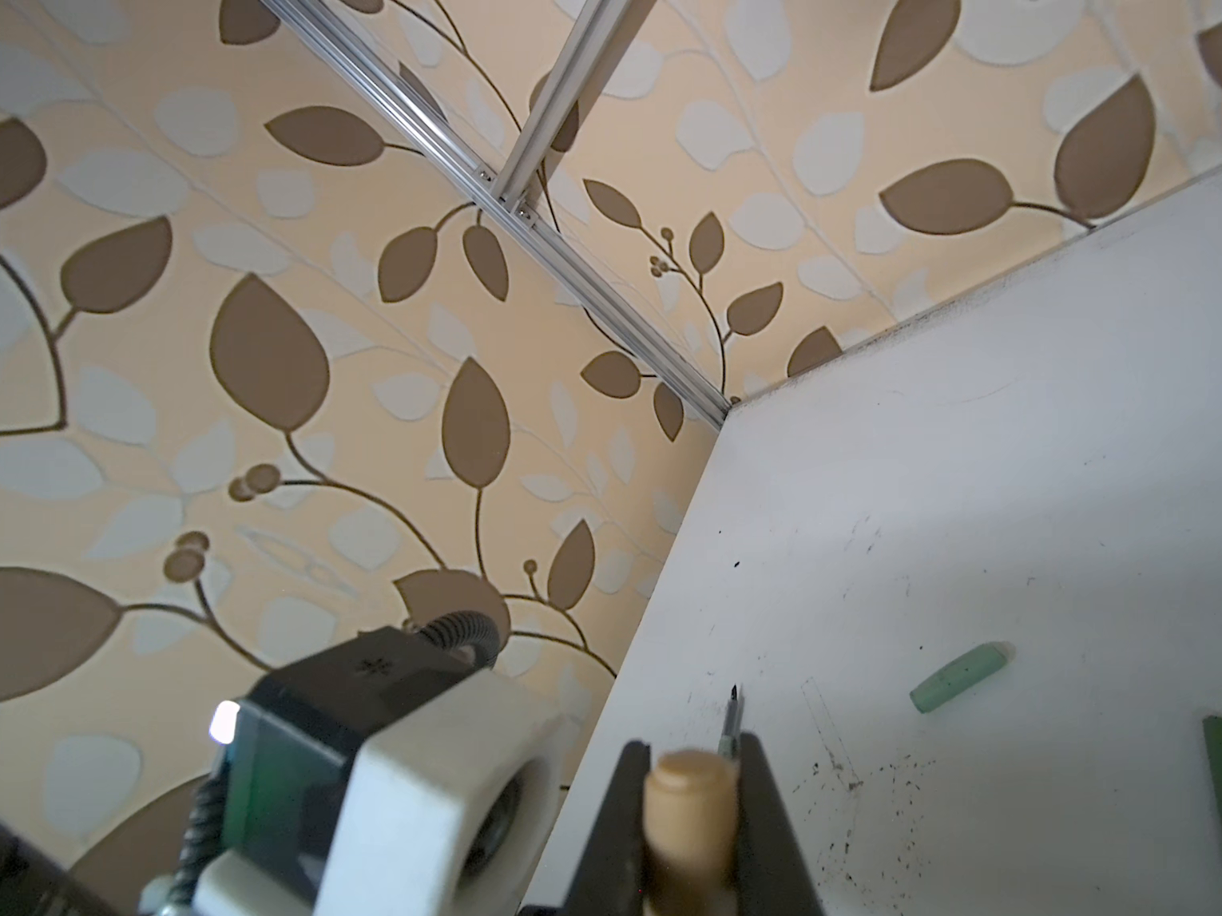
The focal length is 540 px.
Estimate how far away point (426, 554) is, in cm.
59.6
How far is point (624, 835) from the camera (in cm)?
7.2
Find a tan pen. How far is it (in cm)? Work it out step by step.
Location: (689, 837)
Edges: (644, 853), (735, 853)
Apparent size = 735 - 644 = 91 px
True size ≈ 1.2 cm
Distance = focal length × true size / apparent size = 540 × 1.2 / 91 = 7.1 cm
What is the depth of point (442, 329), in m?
0.660
